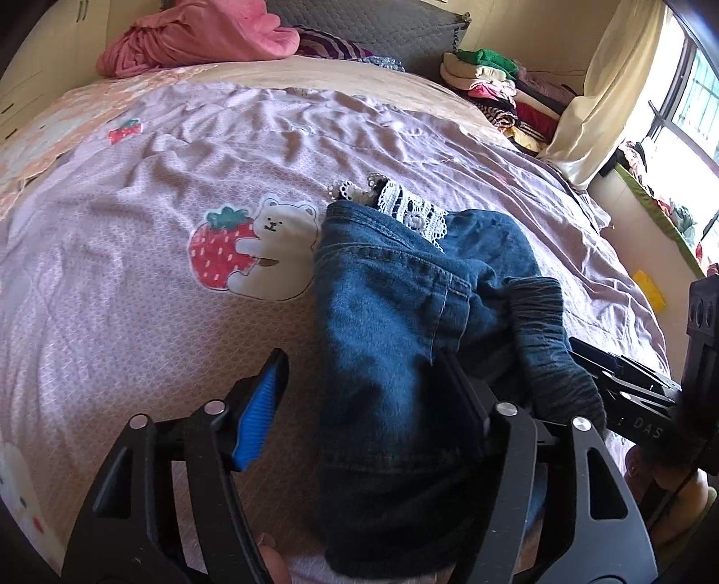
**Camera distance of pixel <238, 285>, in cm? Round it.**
15 centimeters

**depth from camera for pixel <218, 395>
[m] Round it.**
0.11 meters

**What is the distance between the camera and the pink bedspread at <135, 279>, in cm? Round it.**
13 centimeters

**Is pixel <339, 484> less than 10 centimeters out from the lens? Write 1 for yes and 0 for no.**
1

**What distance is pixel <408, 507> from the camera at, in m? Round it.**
0.07 meters

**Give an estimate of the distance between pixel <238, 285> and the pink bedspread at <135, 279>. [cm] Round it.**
7 centimeters

